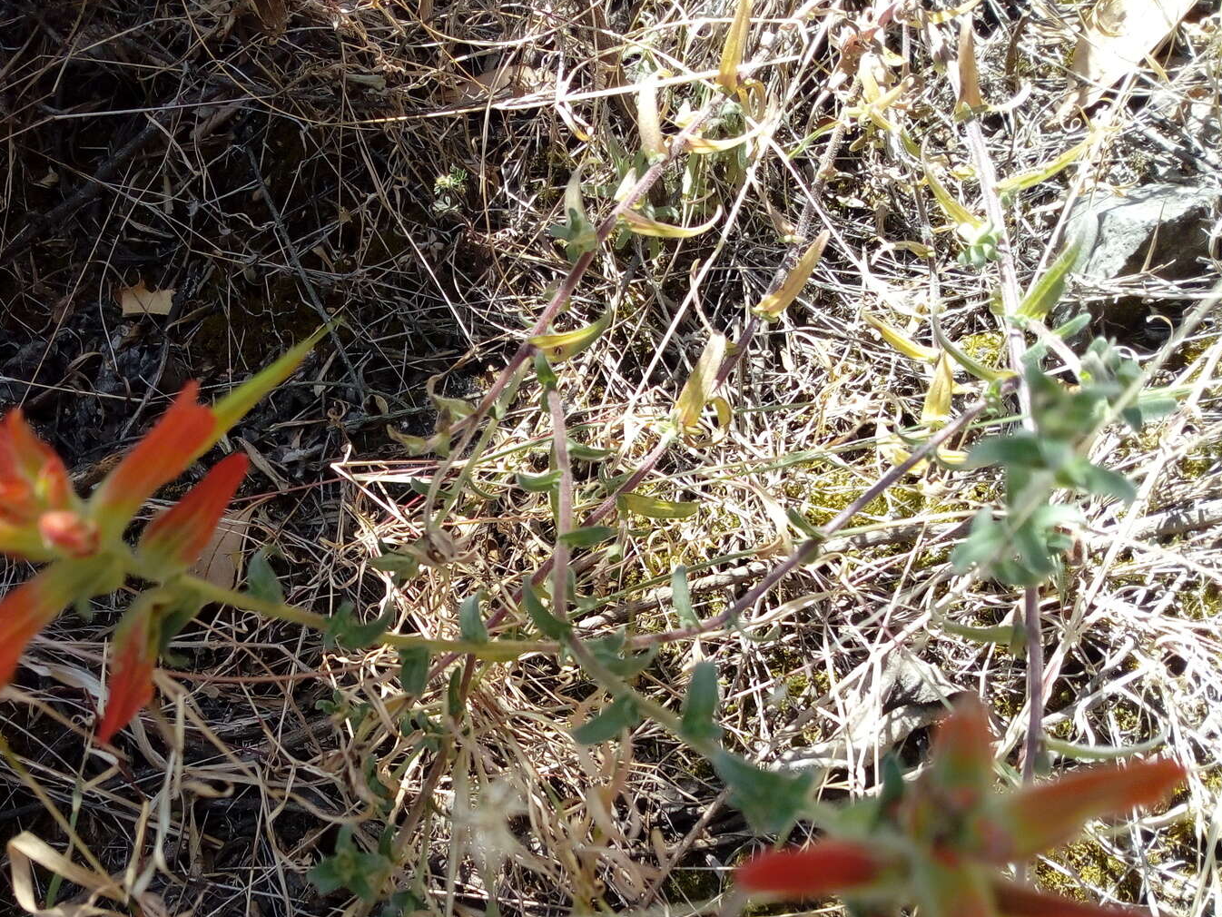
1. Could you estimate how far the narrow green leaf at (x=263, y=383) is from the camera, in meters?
around 0.277 meters
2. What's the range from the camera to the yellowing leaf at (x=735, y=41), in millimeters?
around 422 millimeters
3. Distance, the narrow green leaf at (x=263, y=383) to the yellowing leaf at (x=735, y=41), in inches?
around 8.6 inches
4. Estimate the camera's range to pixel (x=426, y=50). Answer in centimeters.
around 50.8 centimeters
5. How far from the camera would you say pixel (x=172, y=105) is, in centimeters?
around 49.4 centimeters
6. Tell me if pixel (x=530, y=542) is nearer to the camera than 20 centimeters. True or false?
false
